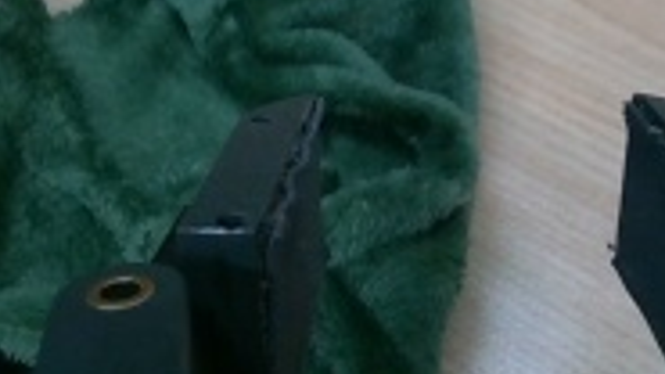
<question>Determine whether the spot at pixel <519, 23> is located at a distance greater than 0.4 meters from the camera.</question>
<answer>no</answer>
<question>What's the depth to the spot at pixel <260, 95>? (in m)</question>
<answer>0.166 meters</answer>
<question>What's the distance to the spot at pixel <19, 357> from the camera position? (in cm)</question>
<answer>11.0 centimeters</answer>
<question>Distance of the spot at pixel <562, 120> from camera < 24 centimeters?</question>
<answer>yes</answer>
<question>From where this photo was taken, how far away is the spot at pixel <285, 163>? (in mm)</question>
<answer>86 millimeters</answer>
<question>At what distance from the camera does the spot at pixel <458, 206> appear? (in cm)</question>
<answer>13.3 centimeters</answer>
